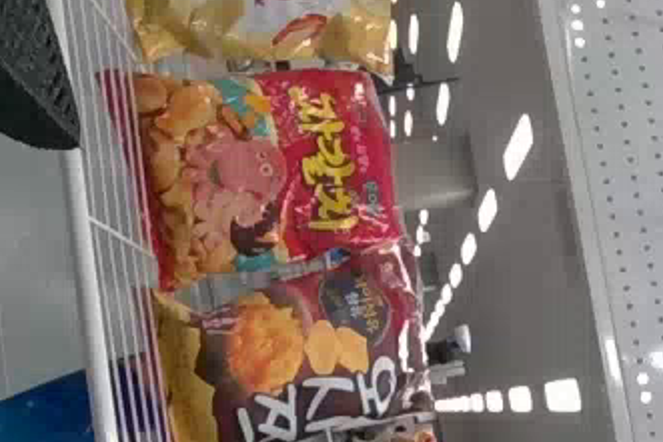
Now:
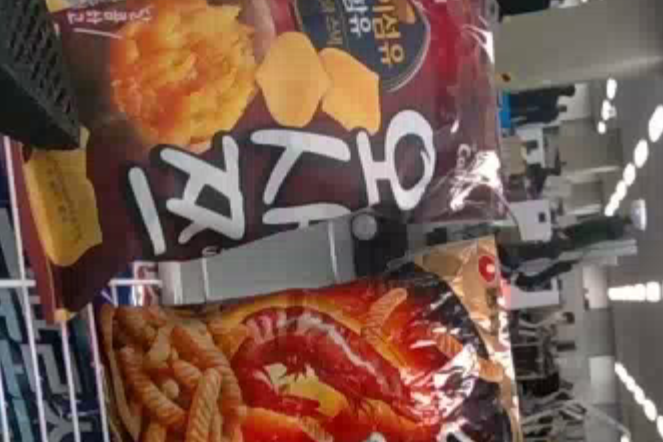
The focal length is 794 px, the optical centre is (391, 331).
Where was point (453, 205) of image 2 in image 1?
[404, 405]
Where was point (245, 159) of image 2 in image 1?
[299, 396]
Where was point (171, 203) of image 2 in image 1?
[260, 426]
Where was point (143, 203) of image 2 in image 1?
[245, 428]
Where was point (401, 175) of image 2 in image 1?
[380, 394]
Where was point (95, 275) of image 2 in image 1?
out of view
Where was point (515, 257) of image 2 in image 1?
hidden
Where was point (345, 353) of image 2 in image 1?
out of view
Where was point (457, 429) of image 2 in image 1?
out of view
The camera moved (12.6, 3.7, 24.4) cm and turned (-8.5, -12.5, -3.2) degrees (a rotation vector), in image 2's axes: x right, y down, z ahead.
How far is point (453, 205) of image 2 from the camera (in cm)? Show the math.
Same point in image 1: (404, 405)
Lens distortion: small
Corrected for the turn = (404, 405) rotated by (8.5, 12.5, 3.2) degrees = (580, 293)
Disparity in x = 580 − 453 = 127 px
Pixels from centre = 580 − 391 = 189 px
Depth = (focal length × move right − pixels from centre × move ahead) / disparity = (794 × 12.6 − 189 × 24.4) / 127 = (10004.4 − 4611.6) / 127 = 5392.8 / 127 = 42.5 cm
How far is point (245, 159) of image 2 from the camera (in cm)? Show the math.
Same point in image 1: (299, 396)
Lens distortion: small
Corrected for the turn = (299, 396) rotated by (8.5, 12.5, 3.2) degrees = (473, 277)
Disparity in x = 473 − 245 = 228 px
Pixels from centre = 473 − 391 = 82 px
Depth = (focal length × move right − pixels from centre × move ahead) / disparity = (794 × 12.6 − 82 × 24.4) / 228 = (10004.4 − 2000.8) / 228 = 8003.6 / 228 = 35.1 cm
